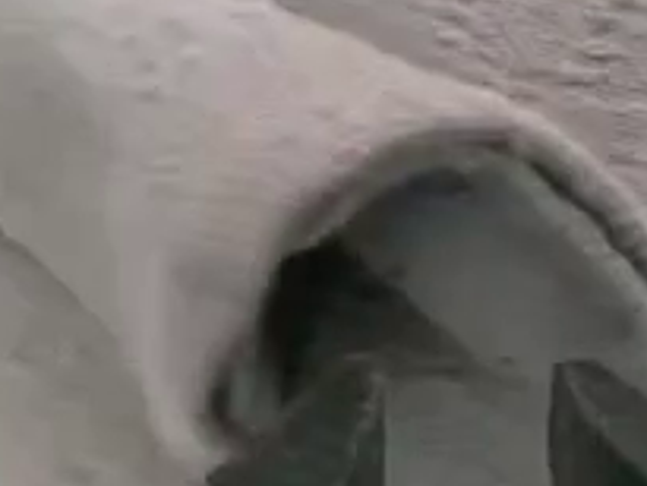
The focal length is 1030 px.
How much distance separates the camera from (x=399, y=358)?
171mm

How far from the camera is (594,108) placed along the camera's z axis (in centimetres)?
18.8

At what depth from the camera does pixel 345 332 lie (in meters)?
0.173

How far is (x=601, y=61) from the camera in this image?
7.47 inches

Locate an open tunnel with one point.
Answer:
(405,288)
